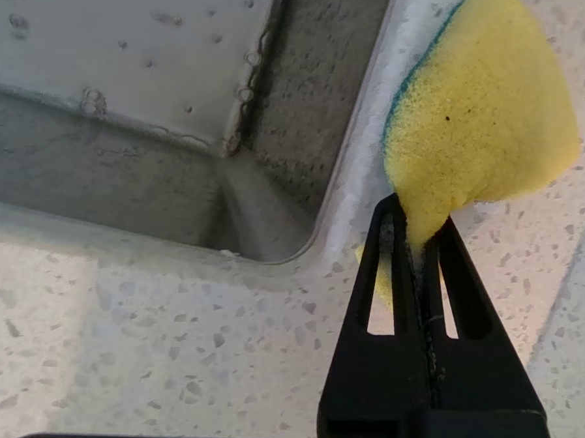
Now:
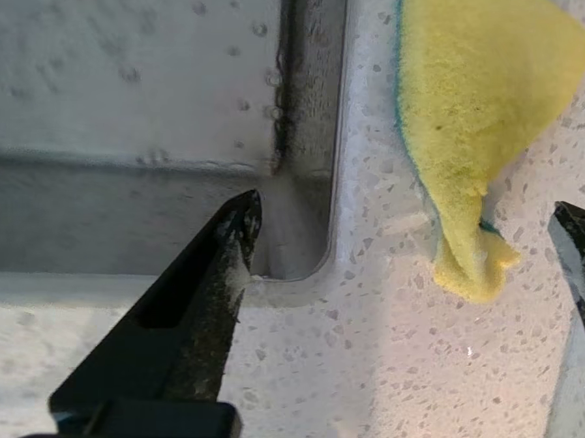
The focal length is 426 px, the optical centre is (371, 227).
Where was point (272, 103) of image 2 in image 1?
[244, 83]
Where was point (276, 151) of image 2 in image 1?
[236, 133]
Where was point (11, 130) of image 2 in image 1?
out of view
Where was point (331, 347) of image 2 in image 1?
[298, 344]
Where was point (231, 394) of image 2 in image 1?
[172, 381]
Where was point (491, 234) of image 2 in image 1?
moved
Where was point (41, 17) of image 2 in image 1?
out of view
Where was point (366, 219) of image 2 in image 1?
[367, 211]
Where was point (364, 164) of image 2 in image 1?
[379, 153]
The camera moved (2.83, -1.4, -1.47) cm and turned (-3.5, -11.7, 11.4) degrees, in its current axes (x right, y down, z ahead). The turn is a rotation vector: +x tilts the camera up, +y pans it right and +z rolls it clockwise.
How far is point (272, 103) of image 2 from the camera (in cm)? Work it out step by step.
Match in image 1: (244, 83)
Lens distortion: small
Corrected for the turn = (244, 83) rotated by (3.5, 11.7, -11.4) degrees = (305, 80)
Parallax in x = 305 − 272 = 33 px
Pixels from centre = 305 − 371 = -66 px
Depth = (focal length × move right − pixels from centre × move ahead) / parallax = (426 × 2.83 − (-66) × (-1.47)) / 33 = (1205.58 − 97.02) / 33 = 1108.56 / 33 = 33.6 cm
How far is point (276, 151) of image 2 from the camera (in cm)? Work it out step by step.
Match in image 1: (236, 133)
Lens distortion: small
Corrected for the turn = (236, 133) rotated by (3.5, 11.7, -11.4) degrees = (308, 130)
Parallax in x = 308 − 276 = 32 px
Pixels from centre = 308 − 371 = -63 px
Depth = (focal length × move right − pixels from centre × move ahead) / parallax = (426 × 2.83 − (-63) × (-1.47)) / 32 = (1205.58 − 92.61) / 32 = 1112.97 / 32 = 34.8 cm
